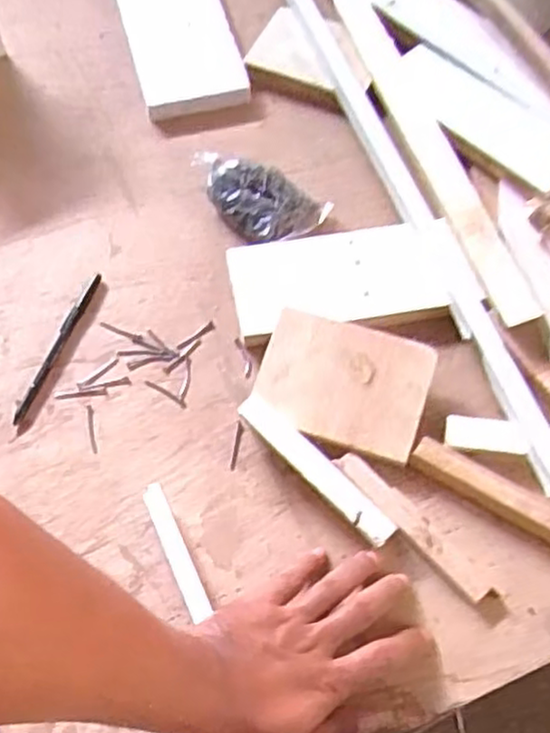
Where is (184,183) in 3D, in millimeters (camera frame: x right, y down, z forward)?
(-82, -162, 661)

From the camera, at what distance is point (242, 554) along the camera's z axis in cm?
50.3

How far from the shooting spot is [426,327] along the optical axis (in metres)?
0.586

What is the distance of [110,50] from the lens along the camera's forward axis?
745 millimetres

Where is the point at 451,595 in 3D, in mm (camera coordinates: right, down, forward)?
(123, 160, 492)

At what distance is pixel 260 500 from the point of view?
52.4cm

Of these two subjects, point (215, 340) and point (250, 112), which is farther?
point (250, 112)

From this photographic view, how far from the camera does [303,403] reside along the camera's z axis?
1.768 feet

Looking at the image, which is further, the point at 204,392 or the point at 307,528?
the point at 204,392

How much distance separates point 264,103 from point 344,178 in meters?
0.112

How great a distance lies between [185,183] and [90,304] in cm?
14.6

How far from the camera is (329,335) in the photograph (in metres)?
0.552

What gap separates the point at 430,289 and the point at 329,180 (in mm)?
156

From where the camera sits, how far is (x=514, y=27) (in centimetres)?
67.3

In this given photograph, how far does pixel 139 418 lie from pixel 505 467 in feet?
0.920

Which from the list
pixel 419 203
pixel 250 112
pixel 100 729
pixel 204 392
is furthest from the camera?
pixel 250 112

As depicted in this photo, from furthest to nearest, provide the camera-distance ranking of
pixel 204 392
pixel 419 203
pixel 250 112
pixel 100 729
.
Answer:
pixel 250 112, pixel 419 203, pixel 204 392, pixel 100 729

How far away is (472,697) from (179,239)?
42.9cm

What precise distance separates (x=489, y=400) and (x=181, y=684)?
13.33 inches

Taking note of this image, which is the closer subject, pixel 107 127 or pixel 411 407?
pixel 411 407

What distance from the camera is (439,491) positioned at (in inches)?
20.82

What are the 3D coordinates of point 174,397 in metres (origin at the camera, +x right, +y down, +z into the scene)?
(-0.079, 0.025, 0.563)

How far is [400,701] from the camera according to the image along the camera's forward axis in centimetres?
45.6
